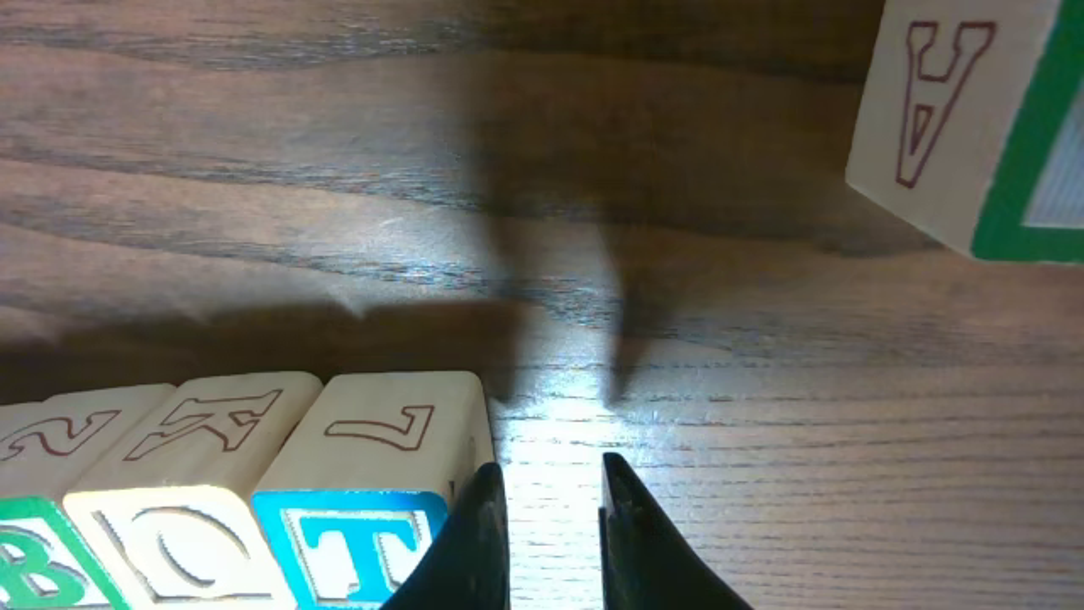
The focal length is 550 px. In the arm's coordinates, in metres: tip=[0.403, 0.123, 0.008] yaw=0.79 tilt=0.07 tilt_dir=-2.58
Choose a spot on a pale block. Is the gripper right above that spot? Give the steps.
Pale block: at (390, 446)
Where the gripper would land: (541, 441)
Offset right in the image ≈ -0.022 m
Offset up in the image ≈ 0.015 m
Image right, in the arm's axes = (cos(yaw), sin(yaw)) = (cos(0.79), sin(0.79)) = (0.704, 0.710)
Image up, in the arm's axes = (-sin(yaw), cos(yaw)) = (-0.710, 0.704)
Move = offset right × image right + offset up × image up = -0.022 × (0.704, 0.710) + 0.015 × (-0.710, 0.704) = (-0.026, -0.005) m
New position = tip + move = (0.403, 0.123) + (-0.026, -0.005) = (0.377, 0.118) m
Distance to move = √((-0.026)² + (-0.005)²) = 0.026 m
Lined up (within 0.02 m)? 0.026 ≥ 0.02, so no
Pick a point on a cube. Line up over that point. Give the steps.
Cube: at (969, 133)
Where the gripper would land: (541, 441)
Offset right in the image ≈ 0.046 m
Offset up in the image ≈ 0.064 m
Image right, in the arm's axes = (cos(yaw), sin(yaw)) = (cos(0.79), sin(0.79)) = (0.704, 0.710)
Image up, in the arm's axes = (-sin(yaw), cos(yaw)) = (-0.710, 0.704)
Move = offset right × image right + offset up × image up = 0.046 × (0.704, 0.710) + 0.064 × (-0.710, 0.704) = (-0.013, 0.078) m
New position = tip + move = (0.403, 0.123) + (-0.013, 0.078) = (0.390, 0.201) m
Distance to move = √((-0.013)² + 0.078²) = 0.079 m
Lined up before the move (within 0.02 m)? 0.079 ≥ 0.02, so no
